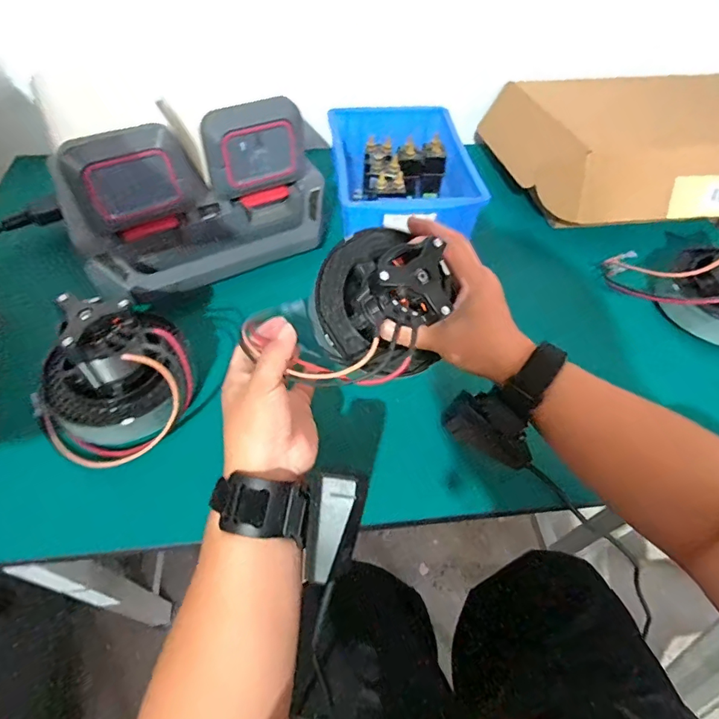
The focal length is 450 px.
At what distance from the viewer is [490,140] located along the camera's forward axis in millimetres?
687

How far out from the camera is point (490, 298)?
33.9cm

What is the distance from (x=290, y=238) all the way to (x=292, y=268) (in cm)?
3.9

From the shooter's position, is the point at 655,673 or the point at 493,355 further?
the point at 655,673

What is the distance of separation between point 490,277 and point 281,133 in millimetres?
288

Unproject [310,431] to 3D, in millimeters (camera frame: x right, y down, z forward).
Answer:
(-37, 54, 340)

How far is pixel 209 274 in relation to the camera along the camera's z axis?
510 mm

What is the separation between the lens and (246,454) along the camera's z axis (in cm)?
29.2

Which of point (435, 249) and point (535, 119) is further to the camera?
point (535, 119)

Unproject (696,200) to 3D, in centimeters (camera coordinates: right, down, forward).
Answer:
(43.2, -20.4, 58.8)

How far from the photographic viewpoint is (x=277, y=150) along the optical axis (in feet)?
1.611

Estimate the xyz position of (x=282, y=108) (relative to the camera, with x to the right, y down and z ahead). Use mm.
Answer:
(-79, -259, 467)

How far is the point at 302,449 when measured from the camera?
31.0 cm

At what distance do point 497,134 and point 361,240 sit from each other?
42.9 centimetres

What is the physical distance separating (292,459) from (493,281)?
197mm

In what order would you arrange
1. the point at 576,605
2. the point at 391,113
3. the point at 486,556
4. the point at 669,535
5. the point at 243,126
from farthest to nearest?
the point at 486,556, the point at 391,113, the point at 576,605, the point at 243,126, the point at 669,535

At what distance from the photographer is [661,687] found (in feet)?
1.651

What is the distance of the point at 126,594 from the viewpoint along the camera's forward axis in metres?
0.751

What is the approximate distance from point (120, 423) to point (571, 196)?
0.568 m

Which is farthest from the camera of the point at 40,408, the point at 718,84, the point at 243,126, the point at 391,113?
the point at 718,84

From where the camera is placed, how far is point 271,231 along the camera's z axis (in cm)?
54.0

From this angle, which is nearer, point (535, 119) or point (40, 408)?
point (40, 408)

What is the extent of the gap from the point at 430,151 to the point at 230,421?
1.531 feet
